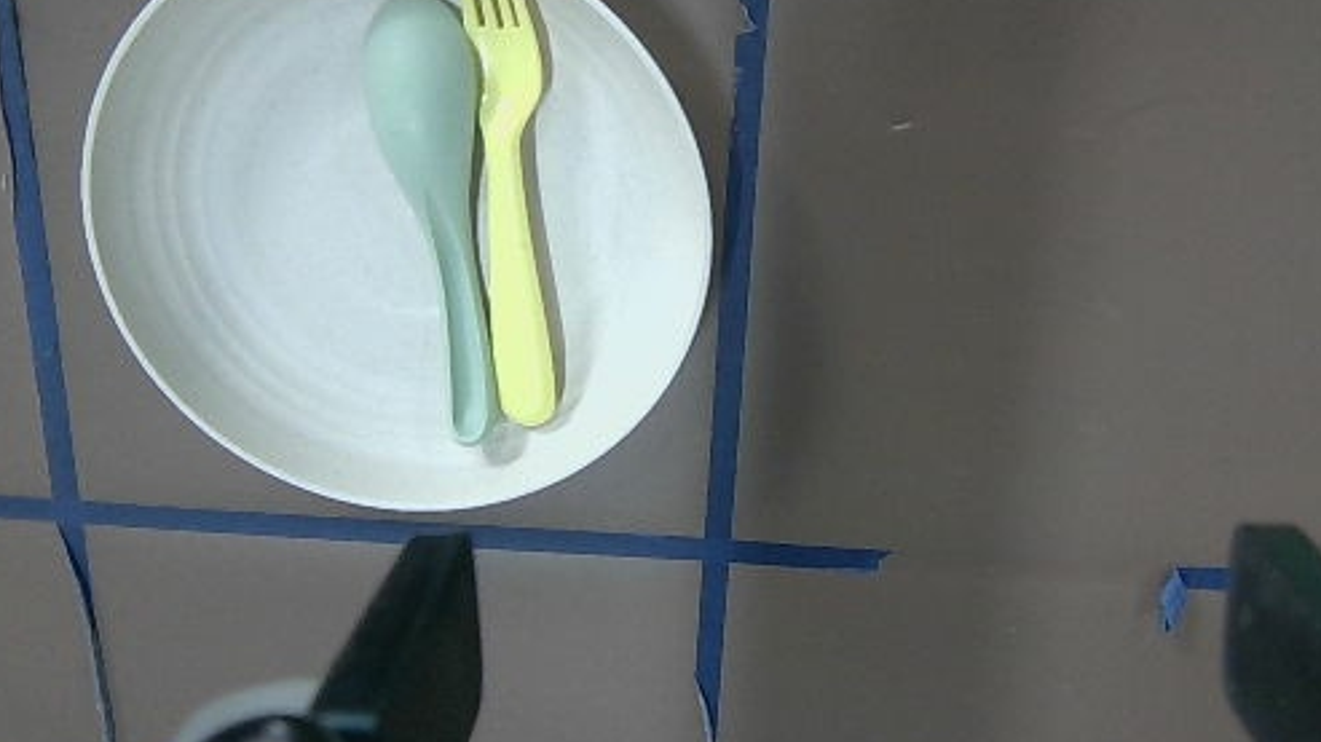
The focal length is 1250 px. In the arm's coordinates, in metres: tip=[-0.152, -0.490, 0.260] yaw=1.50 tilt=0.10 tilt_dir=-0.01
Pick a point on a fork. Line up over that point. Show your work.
Fork: at (497, 4)
Spot straight below the gripper: (804, 128)
Error right in the picture ≈ -0.094 m
Error up in the picture ≈ 0.042 m
Picture right, in the arm's axes = (cos(yaw), sin(yaw)) = (cos(1.50), sin(1.50)) = (0.071, 0.997)
Picture up, in the arm's axes = (-sin(yaw), cos(yaw)) = (-0.997, 0.071)
Move = error right * picture right + error up * picture up = -0.094 * (0.071, 0.997) + 0.042 * (-0.997, 0.071) = (-0.049, -0.091) m
Target = tip + move = (-0.152, -0.490) + (-0.049, -0.091) = (-0.201, -0.581) m
Length of the move = sqrt((-0.049)^2 + (-0.091)^2) = 0.103 m
Lined up already (within 0.02 m)? 0.103 >= 0.02, so no
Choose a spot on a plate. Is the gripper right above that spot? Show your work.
Plate: at (263, 266)
Spot straight below the gripper: (804, 128)
Error right in the picture ≈ -0.182 m
Error up in the picture ≈ -0.044 m
Picture right, in the arm's axes = (cos(yaw), sin(yaw)) = (cos(1.50), sin(1.50)) = (0.071, 0.997)
Picture up, in the arm's axes = (-sin(yaw), cos(yaw)) = (-0.997, 0.071)
Move = error right * picture right + error up * picture up = -0.182 * (0.071, 0.997) + (-0.044) * (-0.997, 0.071) = (0.031, -0.185) m
Target = tip + move = (-0.152, -0.490) + (0.031, -0.185) = (-0.121, -0.675) m
Length of the move = sqrt(0.031^2 + (-0.185)^2) = 0.188 m
Lined up (within 0.02 m)? 0.188 >= 0.02, so no
